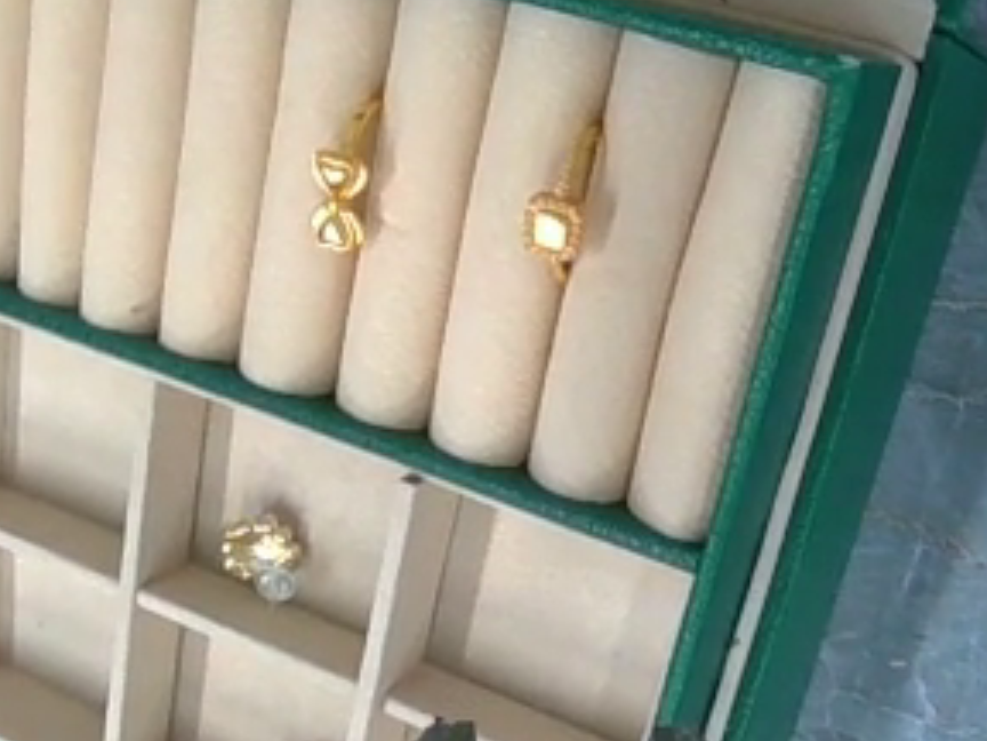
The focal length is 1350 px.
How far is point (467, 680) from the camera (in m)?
0.244
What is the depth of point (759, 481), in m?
0.190
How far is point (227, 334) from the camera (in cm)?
23.2
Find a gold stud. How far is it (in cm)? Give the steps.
Position in the image: (347, 166)
Edge pixels: (332, 248), (348, 125)
Size in the image = sqrt((348 - 332)^2 + (248 - 125)^2) = 124 px
Physical size ≈ 1.9 cm
Distance from the camera = focal length * physical size / size in the image = 1350 * 1.9 / 124 = 20.7 cm
